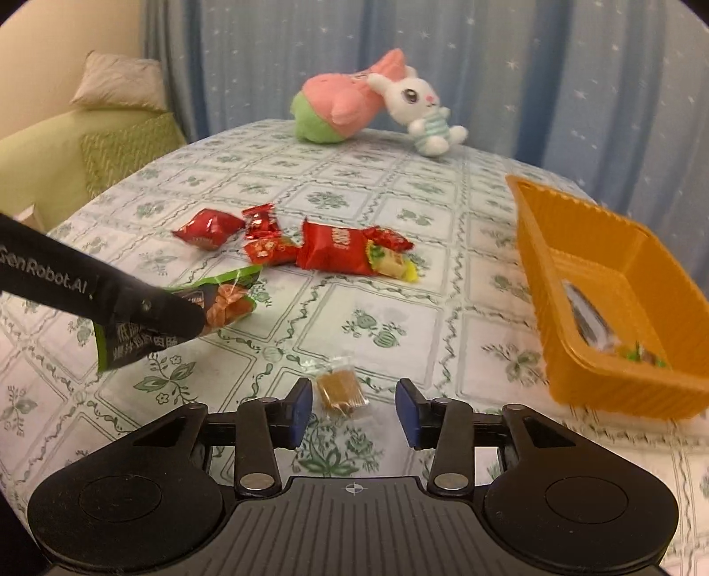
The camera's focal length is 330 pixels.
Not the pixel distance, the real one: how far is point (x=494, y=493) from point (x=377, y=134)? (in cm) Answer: 73.0
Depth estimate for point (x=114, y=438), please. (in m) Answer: 0.137
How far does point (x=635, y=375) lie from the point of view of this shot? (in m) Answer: 0.116
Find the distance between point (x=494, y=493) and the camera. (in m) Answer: 0.051
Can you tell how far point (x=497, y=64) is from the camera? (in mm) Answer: 541
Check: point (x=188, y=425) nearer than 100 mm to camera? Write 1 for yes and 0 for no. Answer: 1
